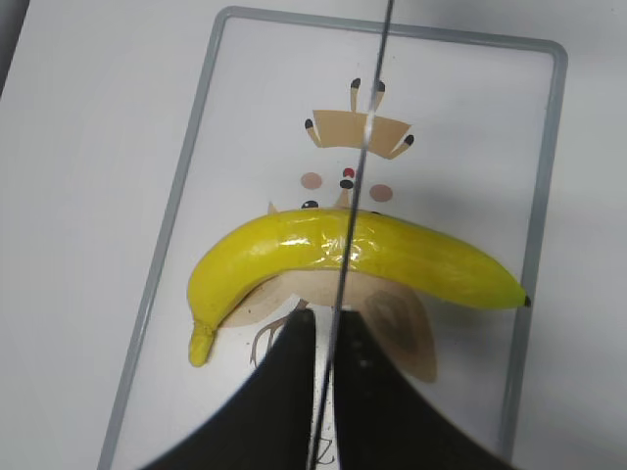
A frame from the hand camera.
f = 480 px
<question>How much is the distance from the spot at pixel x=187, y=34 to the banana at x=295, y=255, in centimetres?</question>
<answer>The spot at pixel x=187, y=34 and the banana at x=295, y=255 are 18 cm apart.</answer>
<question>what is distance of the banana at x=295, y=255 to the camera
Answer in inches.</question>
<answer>The camera sees the banana at x=295, y=255 at a depth of 10 in.</answer>
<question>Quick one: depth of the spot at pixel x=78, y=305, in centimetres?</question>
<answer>The spot at pixel x=78, y=305 has a depth from the camera of 31 cm.</answer>
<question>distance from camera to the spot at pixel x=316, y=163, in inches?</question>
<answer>The spot at pixel x=316, y=163 is at a depth of 12 in.</answer>
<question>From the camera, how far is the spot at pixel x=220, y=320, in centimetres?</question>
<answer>Seen from the camera, the spot at pixel x=220, y=320 lies at a depth of 27 cm.</answer>
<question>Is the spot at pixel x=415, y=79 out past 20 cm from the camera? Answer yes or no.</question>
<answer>Yes.</answer>
